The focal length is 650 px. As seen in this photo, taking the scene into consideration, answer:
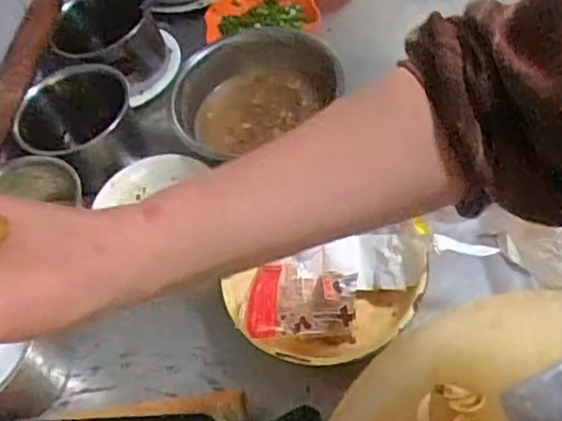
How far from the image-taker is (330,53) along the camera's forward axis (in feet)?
2.554

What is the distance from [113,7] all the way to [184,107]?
0.165m

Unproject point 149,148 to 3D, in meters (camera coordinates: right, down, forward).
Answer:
(-0.160, -0.077, 0.813)

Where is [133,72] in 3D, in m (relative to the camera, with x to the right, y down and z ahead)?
(-0.182, -0.173, 0.820)

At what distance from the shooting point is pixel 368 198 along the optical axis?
0.298 meters

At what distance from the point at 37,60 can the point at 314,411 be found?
521 mm

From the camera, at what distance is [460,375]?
53.6cm

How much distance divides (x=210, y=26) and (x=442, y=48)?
0.624 m

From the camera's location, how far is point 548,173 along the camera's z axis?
0.993 feet

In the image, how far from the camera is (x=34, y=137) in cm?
78.1

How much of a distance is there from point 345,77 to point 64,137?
1.128 feet

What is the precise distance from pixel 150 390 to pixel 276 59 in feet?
1.301

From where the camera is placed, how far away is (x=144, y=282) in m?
0.257

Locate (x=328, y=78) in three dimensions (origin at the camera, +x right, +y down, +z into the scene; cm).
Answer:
(5.9, -16.1, 78.2)

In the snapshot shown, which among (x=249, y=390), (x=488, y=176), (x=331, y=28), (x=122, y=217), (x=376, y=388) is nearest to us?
(x=122, y=217)

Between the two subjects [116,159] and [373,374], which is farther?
[116,159]

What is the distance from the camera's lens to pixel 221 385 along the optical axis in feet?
2.089

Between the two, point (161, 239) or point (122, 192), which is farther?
point (122, 192)

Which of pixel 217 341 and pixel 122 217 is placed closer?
pixel 122 217

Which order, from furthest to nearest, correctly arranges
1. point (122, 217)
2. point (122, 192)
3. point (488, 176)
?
1. point (122, 192)
2. point (488, 176)
3. point (122, 217)

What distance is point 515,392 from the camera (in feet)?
1.701

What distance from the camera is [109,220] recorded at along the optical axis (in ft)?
0.844

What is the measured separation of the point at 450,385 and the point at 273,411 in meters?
0.173
